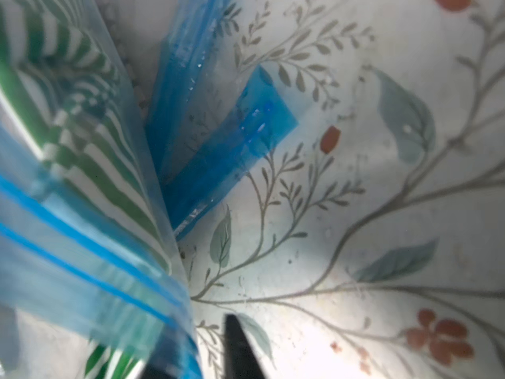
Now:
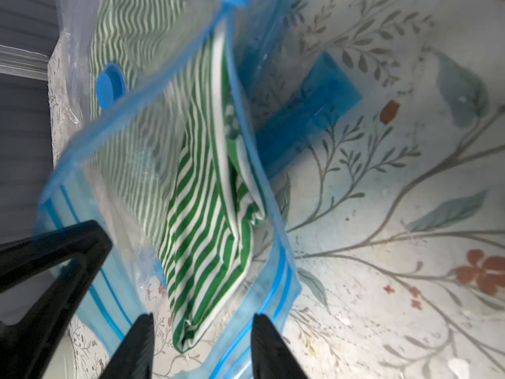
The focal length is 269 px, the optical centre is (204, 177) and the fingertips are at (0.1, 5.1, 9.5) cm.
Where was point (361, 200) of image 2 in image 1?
[304, 241]
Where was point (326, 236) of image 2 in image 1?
[269, 280]
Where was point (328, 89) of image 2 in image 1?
[265, 109]
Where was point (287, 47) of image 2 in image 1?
[222, 60]
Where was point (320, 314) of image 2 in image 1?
[266, 369]
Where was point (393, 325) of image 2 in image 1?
out of view
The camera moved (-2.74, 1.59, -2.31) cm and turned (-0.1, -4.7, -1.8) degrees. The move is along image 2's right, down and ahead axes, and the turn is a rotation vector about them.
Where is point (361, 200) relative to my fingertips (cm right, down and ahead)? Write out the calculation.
Same point in image 1: (304, 241)
Lens distortion: small
Corrected for the turn = (304, 241) rotated by (0.1, 4.7, 1.8) degrees = (328, 246)
Disparity in y = 246 - 200 = 46 px
Pixels from centre = 246 - 177 = 69 px
Depth = (focal length × move down - pixels from centre × move ahead) / disparity = (269 × 1.59 - 69 × (-2.31)) / 46 = (427.71 - (-159.39)) / 46 = 587.1 / 46 = 12.8 cm
Right of the camera = (x - centre x) × depth / focal length = (361 - 204) × 12.8 / 269 = 7.5 cm
Down from the camera = (y - centre y) × depth / focal length = (200 - 177) × 12.8 / 269 = 1.1 cm
Offset = (right, down, depth) - fingertips = (7.5, 1.1, 12.8) - (0.1, 5.1, 9.5) = (7.4, -4.0, 3.3) cm
If I closed now, would that point be between the fingertips? no
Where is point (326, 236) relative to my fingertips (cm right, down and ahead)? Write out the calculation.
Same point in image 1: (269, 280)
Lens distortion: small
Corrected for the turn = (269, 280) rotated by (0.1, 4.7, 1.8) degrees = (289, 284)
Disparity in y = 284 - 236 = 48 px
Pixels from centre = 284 - 177 = 107 px
Depth = (focal length × move down - pixels from centre × move ahead) / disparity = (269 × 1.59 - 107 × (-2.31)) / 48 = (427.71 - (-247.17)) / 48 = 674.88 / 48 = 14.1 cm
Right of the camera ≈ 6.4 cm
Down from the camera ≈ 2.9 cm
Offset = (right, down, depth) - fingertips = (6.4, 2.9, 14.1) - (0.1, 5.1, 9.5) = (6.3, -2.2, 4.6) cm
If I closed now, would that point be between the fingertips? no
